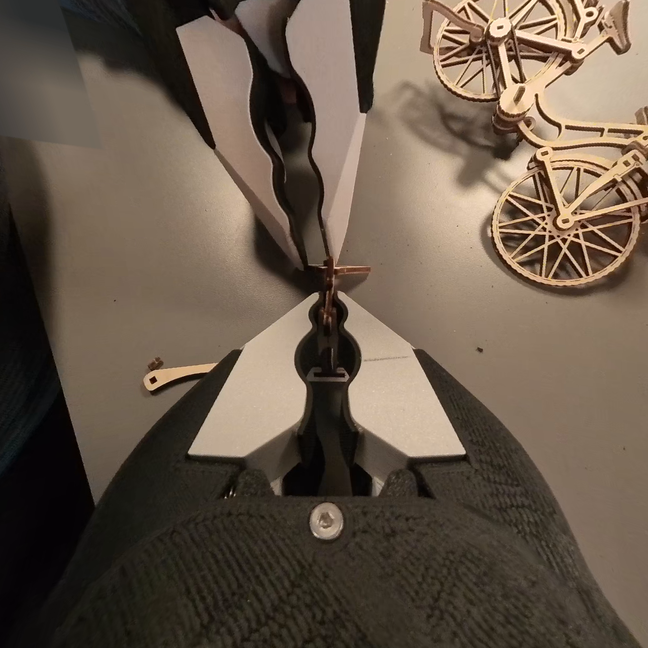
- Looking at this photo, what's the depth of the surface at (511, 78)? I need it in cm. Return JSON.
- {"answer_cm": 15.2}
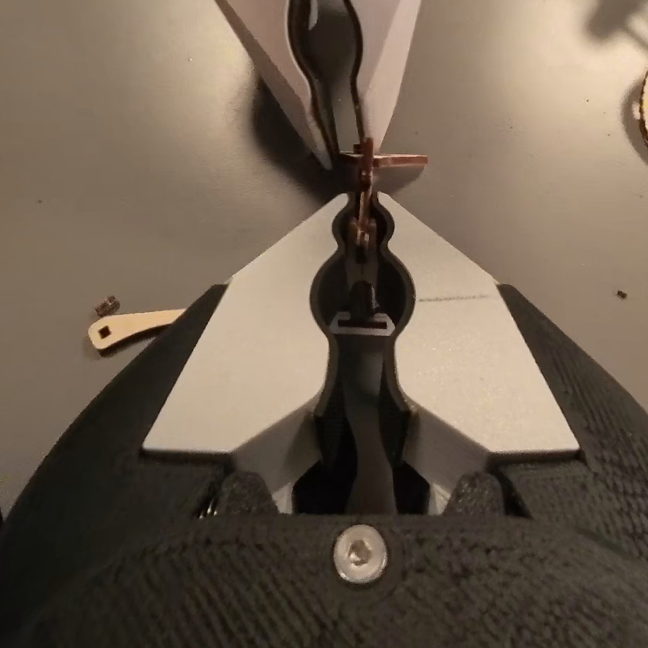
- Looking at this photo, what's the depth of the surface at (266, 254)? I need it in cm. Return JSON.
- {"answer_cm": 10.5}
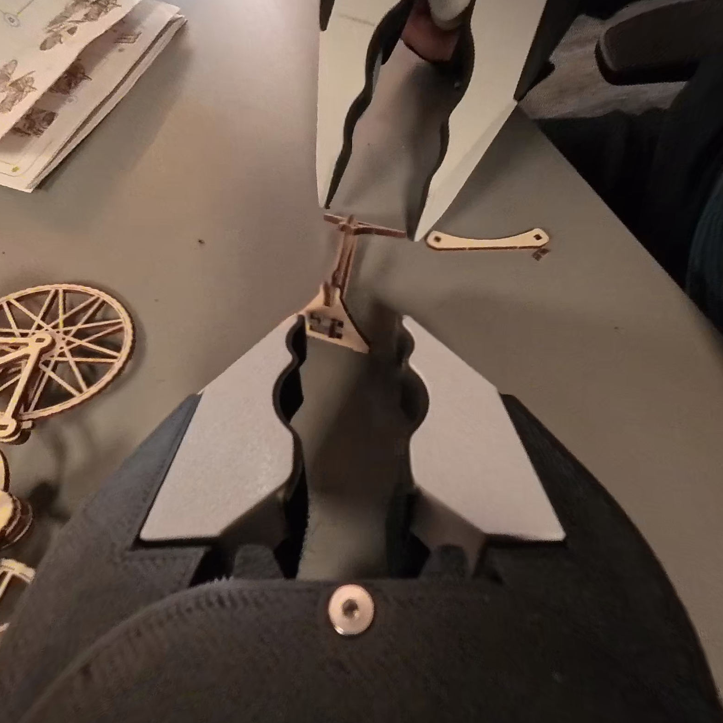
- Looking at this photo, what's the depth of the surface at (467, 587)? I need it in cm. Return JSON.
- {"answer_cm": 5.3}
